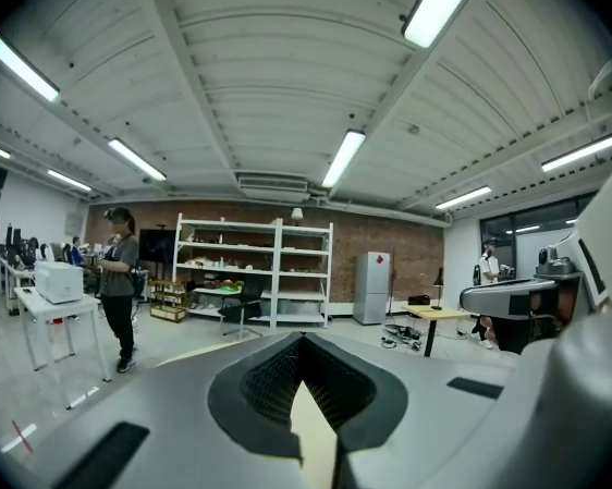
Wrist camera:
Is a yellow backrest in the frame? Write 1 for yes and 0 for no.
0
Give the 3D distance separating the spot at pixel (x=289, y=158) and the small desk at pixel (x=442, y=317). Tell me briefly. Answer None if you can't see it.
About 2.91 metres apart.
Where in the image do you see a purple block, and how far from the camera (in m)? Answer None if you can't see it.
None
